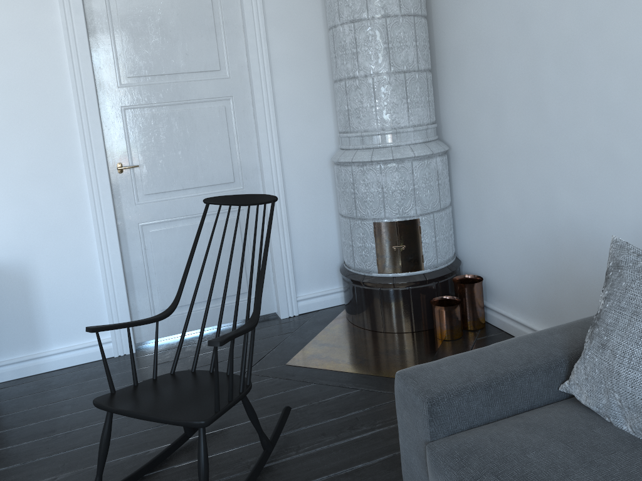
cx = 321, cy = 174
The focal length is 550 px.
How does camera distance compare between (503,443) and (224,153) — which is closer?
(503,443)

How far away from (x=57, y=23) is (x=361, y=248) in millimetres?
2169

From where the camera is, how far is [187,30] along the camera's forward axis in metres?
3.41

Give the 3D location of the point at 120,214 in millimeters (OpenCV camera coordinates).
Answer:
(-1218, 242, 3356)

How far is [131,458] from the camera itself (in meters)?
2.28

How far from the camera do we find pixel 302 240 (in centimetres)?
370

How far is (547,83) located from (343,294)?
181cm

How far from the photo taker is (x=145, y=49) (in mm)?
3335

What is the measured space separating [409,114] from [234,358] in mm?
1711

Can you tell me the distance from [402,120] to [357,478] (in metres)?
1.86

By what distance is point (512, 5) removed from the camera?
2706 mm

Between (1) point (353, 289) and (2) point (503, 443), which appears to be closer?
(2) point (503, 443)

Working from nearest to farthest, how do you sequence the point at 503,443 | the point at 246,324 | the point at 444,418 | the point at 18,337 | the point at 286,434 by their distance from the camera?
1. the point at 503,443
2. the point at 444,418
3. the point at 246,324
4. the point at 286,434
5. the point at 18,337

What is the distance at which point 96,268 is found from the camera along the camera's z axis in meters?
3.28

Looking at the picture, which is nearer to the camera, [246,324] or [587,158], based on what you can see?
[246,324]

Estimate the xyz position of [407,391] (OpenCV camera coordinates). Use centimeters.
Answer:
(27, 67, 170)

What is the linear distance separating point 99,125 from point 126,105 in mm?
210

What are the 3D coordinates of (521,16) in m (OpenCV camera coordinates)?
(0.97, -0.76, 2.65)

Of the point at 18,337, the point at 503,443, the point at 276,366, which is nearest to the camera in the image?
the point at 503,443

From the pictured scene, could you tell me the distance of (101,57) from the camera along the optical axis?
3.26 m

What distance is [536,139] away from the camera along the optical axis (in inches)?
105

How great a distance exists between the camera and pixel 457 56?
320 centimetres

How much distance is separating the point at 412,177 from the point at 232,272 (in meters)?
1.35
